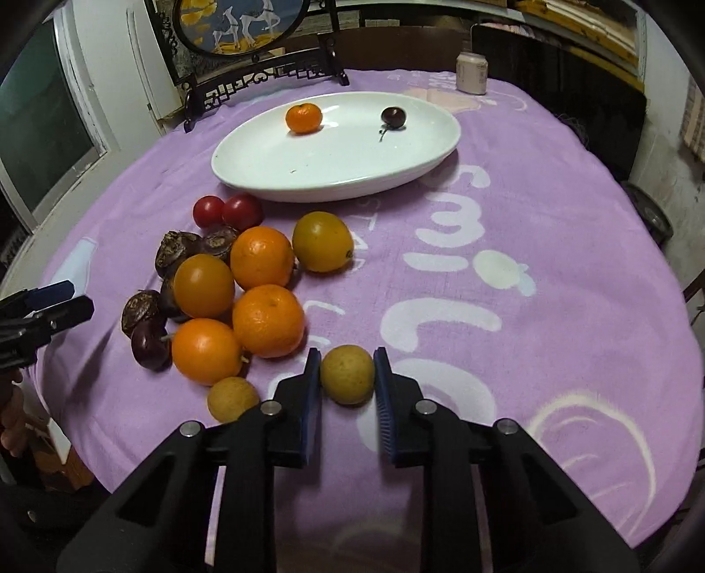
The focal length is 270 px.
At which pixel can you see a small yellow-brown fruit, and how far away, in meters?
(347, 375), 0.107 meters

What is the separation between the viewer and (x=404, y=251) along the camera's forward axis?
172mm

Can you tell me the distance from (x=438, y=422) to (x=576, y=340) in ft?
0.389

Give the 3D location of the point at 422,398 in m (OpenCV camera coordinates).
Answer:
(0.025, 0.037, 0.084)

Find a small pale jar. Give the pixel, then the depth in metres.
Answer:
(471,73), 0.361 metres

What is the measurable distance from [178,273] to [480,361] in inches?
6.67

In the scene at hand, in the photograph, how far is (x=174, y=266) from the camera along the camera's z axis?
0.161m

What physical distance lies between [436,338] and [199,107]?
0.716 meters

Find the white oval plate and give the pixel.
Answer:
[334, 176]

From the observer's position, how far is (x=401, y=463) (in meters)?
0.062

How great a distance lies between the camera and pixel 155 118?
3.245 ft

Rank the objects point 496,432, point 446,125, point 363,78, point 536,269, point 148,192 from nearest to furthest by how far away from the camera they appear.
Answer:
point 496,432, point 536,269, point 446,125, point 148,192, point 363,78

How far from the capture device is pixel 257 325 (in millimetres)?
121

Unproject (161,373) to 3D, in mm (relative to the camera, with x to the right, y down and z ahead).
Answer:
(-119, 54, 136)

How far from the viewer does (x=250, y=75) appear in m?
0.460

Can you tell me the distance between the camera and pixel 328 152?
0.828 feet

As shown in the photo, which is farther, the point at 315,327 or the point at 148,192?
the point at 148,192

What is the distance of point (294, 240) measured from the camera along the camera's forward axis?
6.15 inches

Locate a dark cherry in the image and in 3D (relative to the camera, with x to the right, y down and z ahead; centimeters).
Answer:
(393,117), at (5.0, -19.5, 26.3)

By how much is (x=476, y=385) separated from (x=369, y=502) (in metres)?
0.075

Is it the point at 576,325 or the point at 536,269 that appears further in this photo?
the point at 536,269
